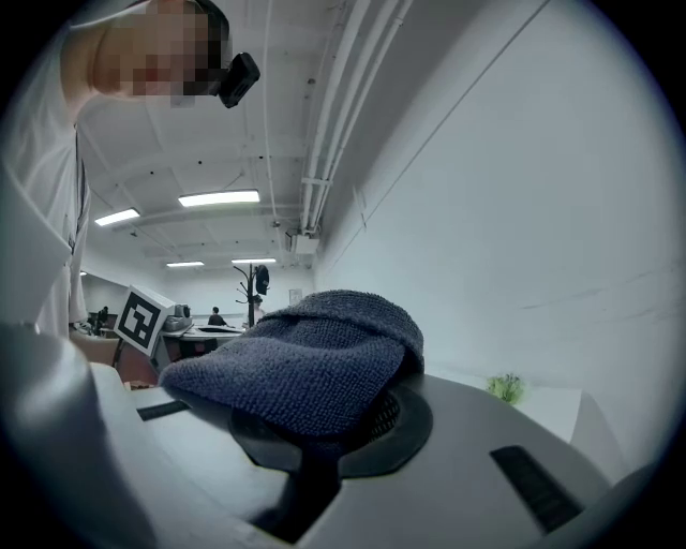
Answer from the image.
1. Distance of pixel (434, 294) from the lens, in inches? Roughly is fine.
Somewhere near 36 in.
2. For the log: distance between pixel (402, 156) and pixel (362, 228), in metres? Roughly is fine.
Just about 0.91 m.
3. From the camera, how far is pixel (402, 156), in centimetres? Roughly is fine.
Depth: 108 cm.
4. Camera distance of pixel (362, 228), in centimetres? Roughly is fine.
About 185 cm.
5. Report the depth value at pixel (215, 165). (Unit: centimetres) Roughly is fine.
Looks like 192 cm.
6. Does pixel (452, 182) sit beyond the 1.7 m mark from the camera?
No
